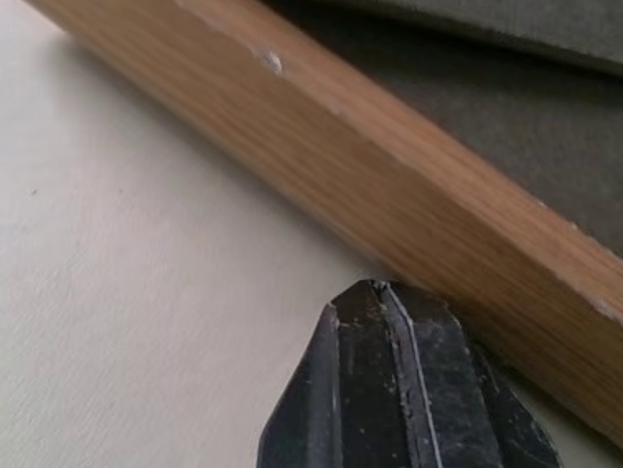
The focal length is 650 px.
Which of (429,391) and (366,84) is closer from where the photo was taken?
(429,391)

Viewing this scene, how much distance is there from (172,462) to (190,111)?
5.1cm

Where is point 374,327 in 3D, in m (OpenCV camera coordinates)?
(0.007, 0.011, 0.074)

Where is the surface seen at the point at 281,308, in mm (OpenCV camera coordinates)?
(-5, 12, 101)

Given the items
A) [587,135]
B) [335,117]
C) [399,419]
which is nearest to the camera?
[399,419]

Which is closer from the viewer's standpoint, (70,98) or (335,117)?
(335,117)

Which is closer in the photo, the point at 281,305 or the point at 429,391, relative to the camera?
the point at 429,391

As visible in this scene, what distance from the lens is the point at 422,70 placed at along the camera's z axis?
0.10 meters

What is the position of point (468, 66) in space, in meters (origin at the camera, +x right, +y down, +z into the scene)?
(0.026, -0.027, 0.107)

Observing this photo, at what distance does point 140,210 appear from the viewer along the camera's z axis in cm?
10.5

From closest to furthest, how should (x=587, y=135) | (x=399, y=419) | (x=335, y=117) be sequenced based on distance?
(x=399, y=419), (x=335, y=117), (x=587, y=135)

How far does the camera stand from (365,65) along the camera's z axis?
3.95 inches

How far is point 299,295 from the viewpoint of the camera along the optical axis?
103mm

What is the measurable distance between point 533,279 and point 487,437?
1.05 inches

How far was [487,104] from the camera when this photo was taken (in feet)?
0.34

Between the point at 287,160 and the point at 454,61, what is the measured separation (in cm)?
3.4

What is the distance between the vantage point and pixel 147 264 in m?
0.10

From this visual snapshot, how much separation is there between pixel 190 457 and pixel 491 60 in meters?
0.08

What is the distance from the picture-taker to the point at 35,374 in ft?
0.29

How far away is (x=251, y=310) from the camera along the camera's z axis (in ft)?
0.33

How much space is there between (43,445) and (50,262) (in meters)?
0.03

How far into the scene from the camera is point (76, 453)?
0.276 feet

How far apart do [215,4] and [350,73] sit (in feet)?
0.07
